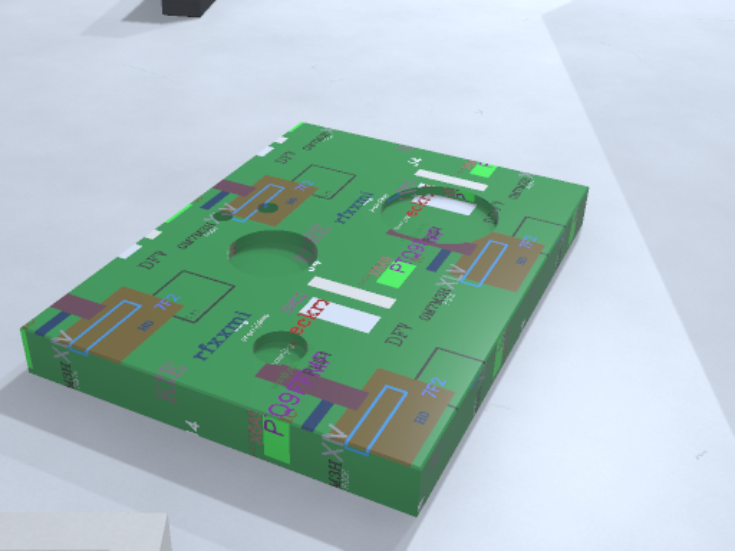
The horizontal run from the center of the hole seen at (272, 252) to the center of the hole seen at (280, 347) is 5 centimeters.
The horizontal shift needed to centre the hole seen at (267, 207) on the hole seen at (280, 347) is 7 centimeters.
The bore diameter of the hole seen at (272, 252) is 3 centimeters.
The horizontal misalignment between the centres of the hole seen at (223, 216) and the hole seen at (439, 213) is 7 centimeters.
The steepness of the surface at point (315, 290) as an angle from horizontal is 0°.
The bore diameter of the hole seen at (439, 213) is 4 centimeters.
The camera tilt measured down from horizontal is 33°.
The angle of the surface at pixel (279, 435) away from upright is 0°.
